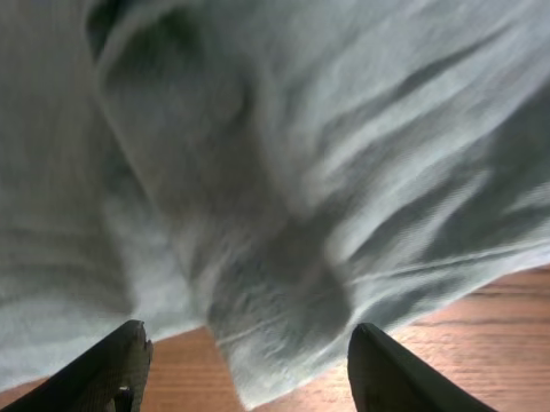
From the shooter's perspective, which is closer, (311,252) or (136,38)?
(136,38)

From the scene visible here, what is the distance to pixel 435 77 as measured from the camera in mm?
95

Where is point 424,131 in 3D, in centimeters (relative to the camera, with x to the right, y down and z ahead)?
(3.8, -1.9, 9.7)

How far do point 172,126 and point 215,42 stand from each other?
0.02 m

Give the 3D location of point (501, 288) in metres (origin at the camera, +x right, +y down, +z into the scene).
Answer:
(0.072, 0.027, 0.123)

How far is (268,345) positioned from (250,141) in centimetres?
5.6

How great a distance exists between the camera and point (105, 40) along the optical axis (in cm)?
8.1

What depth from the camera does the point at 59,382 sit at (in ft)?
0.20

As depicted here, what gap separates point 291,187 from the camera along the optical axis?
0.332ft

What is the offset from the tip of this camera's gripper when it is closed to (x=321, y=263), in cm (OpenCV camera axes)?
(2.0, -1.9, 0.9)

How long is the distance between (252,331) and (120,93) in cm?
7.1

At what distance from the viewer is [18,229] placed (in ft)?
0.31

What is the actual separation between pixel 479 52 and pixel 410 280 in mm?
60

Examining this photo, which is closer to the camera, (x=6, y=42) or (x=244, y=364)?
(x=6, y=42)

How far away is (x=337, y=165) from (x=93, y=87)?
6.4 centimetres

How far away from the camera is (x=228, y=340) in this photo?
10.4cm

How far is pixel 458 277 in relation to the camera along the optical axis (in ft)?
0.32

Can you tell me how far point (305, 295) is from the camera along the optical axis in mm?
103

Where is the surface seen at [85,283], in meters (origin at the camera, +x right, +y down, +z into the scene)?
(-0.054, 0.022, 0.101)

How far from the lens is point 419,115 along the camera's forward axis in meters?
0.10

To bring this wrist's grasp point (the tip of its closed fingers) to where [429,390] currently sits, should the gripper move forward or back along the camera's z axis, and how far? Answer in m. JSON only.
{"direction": "back", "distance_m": 0.032}

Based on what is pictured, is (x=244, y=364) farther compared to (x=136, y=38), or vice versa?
(x=244, y=364)

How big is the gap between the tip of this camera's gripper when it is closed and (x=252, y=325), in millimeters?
9

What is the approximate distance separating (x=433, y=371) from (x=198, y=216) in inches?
2.53

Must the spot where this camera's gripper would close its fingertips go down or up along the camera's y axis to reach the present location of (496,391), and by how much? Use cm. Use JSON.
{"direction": "down", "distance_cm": 3.2}
